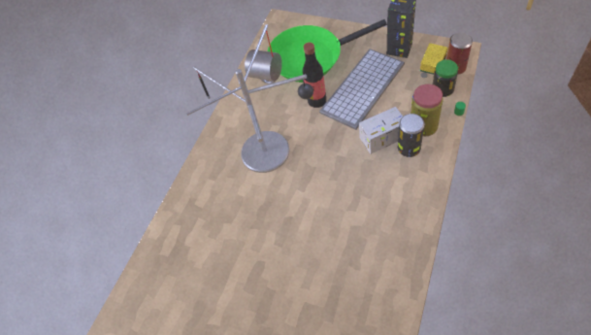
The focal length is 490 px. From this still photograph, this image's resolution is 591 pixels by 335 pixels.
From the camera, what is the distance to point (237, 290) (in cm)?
122.2

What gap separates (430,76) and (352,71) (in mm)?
245

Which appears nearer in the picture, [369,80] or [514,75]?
[369,80]

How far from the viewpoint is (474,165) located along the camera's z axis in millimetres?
2358

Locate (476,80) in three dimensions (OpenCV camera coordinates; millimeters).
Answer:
(1011, -487, 2635)

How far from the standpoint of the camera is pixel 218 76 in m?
2.90

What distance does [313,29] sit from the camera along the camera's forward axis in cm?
162.4

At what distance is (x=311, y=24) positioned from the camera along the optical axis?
169.0cm

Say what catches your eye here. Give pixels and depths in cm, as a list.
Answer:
- pan [323,47]: 161.9 cm
- box [380,130]: 132.4 cm
- jar [428,107]: 126.7 cm
- bottle [313,77]: 137.3 cm

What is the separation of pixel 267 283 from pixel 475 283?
120.6cm

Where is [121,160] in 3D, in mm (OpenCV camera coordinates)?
(-922, -39, 2666)

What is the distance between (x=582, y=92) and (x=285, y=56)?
1.79 m

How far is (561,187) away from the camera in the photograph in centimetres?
223.2

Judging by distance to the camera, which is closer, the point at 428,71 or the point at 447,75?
the point at 447,75

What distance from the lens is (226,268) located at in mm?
1257

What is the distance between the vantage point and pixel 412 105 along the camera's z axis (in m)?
1.30

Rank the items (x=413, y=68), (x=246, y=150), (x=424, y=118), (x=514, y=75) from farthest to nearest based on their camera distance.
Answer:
(x=514, y=75) > (x=413, y=68) > (x=246, y=150) > (x=424, y=118)

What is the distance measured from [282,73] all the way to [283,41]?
5.13 inches
